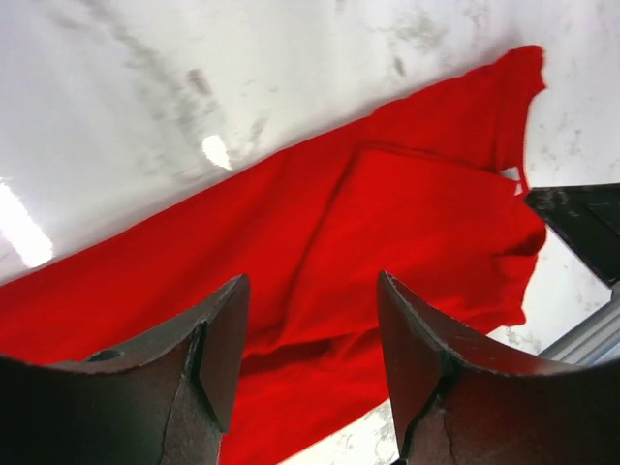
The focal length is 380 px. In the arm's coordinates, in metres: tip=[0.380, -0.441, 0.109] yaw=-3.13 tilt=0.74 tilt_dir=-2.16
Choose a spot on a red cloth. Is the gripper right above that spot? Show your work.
Red cloth: at (399, 191)
Where the gripper would land: (245, 228)
Gap right in the picture ≈ 0.106 m
Gap up in the picture ≈ 0.014 m
Picture right, in the arm's axes = (cos(yaw), sin(yaw)) = (cos(-3.13), sin(-3.13)) = (-1.000, -0.012)
Picture up, in the arm's axes = (-sin(yaw), cos(yaw)) = (0.012, -1.000)
Move = gap right * picture right + gap up * picture up = 0.106 * (-1.000, -0.012) + 0.014 * (0.012, -1.000) = (-0.106, -0.015) m
New position = tip + move = (0.380, -0.441) + (-0.106, -0.015) = (0.274, -0.456) m
Length of the move = sqrt((-0.106)^2 + (-0.015)^2) = 0.107 m
Lined up (within 0.02 m)? 0.107 >= 0.02, so no
